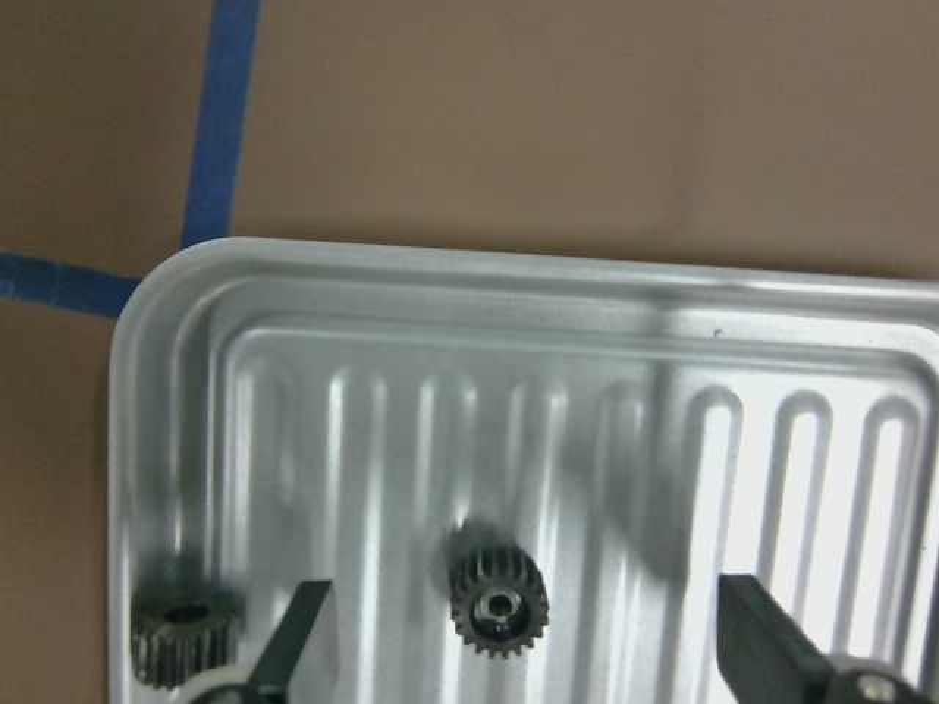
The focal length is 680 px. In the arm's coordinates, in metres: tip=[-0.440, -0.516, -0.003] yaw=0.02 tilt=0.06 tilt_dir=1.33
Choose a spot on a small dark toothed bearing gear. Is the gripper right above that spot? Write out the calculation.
Small dark toothed bearing gear: at (496, 585)
Spot straight below the gripper: (522, 597)
Error right in the image ≈ -0.007 m
Error up in the image ≈ 0.008 m
Image right, in the arm's axes = (cos(yaw), sin(yaw)) = (cos(0.02), sin(0.02)) = (1.000, 0.020)
Image up, in the arm's axes = (-sin(yaw), cos(yaw)) = (-0.020, 1.000)
Move = error right · image right + error up · image up = -0.007 · (1.000, 0.020) + 0.008 · (-0.020, 1.000) = (-0.007, 0.008) m
Target = tip + move = (-0.440, -0.516) + (-0.007, 0.008) = (-0.447, -0.508) m
Length of the move = √((-0.007)² + 0.008²) = 0.011 m
Lined up (within 0.02 m)? 0.011 < 0.02, so yes
